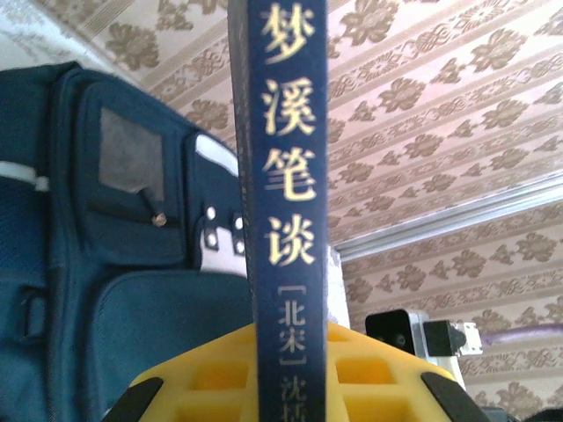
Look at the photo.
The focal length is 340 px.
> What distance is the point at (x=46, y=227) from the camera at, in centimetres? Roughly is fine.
25 cm
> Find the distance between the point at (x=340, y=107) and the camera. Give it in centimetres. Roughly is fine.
55 cm
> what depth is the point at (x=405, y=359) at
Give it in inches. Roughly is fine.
3 in
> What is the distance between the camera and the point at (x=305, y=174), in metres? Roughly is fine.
0.05 m
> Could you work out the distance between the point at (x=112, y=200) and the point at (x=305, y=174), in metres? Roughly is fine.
0.30 m
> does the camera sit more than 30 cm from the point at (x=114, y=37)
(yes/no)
Yes
